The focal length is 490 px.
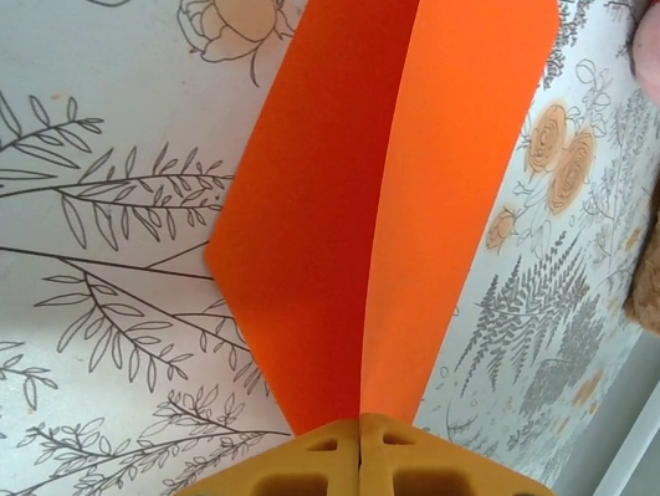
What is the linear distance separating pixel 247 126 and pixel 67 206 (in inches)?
1.42

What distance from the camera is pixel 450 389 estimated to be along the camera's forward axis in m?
0.230

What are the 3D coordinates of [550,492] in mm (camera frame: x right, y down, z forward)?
(28, 32, 61)

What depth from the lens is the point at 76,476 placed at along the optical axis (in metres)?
0.106

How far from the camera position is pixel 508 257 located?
21.2cm

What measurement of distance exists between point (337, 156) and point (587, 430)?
66.4 cm

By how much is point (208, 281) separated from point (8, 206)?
0.041 meters

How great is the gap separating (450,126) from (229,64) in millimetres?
47

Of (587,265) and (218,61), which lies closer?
(218,61)

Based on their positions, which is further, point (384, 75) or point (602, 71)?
point (602, 71)

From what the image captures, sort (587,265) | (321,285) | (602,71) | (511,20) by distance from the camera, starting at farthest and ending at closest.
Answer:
(587,265) → (602,71) → (511,20) → (321,285)

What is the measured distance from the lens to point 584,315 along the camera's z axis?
346mm

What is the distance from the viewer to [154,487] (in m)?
0.123

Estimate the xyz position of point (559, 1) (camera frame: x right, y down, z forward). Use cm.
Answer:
(7.4, -7.9, 15.5)

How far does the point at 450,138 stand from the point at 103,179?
69 mm

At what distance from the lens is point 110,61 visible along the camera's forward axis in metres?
0.078

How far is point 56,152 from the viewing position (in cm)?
7.8

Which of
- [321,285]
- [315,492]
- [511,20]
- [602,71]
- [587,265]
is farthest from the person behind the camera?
[587,265]

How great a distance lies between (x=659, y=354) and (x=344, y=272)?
684 millimetres

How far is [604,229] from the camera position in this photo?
0.961 ft

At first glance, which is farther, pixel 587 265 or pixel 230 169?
pixel 587 265

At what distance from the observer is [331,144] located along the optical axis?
89 mm

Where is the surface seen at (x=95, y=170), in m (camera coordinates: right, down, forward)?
(-0.039, -0.013, 0.083)
